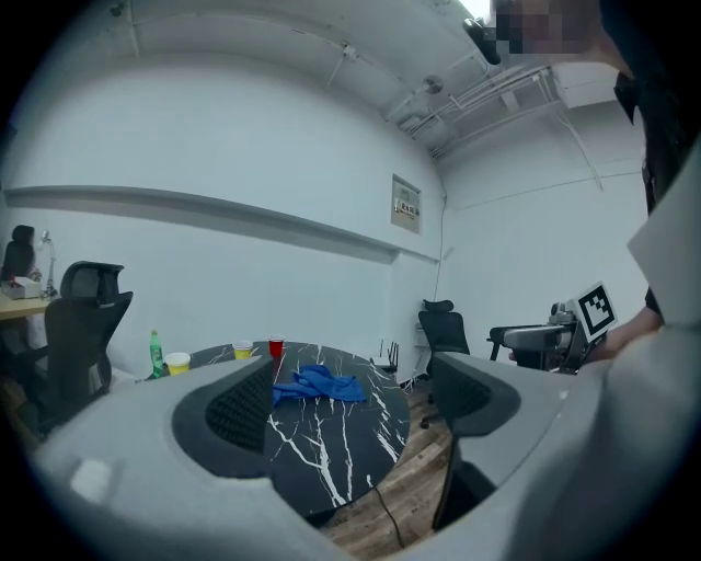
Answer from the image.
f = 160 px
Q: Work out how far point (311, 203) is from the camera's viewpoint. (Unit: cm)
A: Around 107.3 cm.
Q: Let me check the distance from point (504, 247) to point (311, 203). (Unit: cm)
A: Around 182.4 cm.
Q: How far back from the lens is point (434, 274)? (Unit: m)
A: Around 1.861 m.
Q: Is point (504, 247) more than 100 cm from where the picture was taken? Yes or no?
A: Yes.
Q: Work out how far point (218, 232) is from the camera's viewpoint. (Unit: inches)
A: Around 35.2 in.
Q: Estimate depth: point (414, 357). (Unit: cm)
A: Around 168.9 cm.
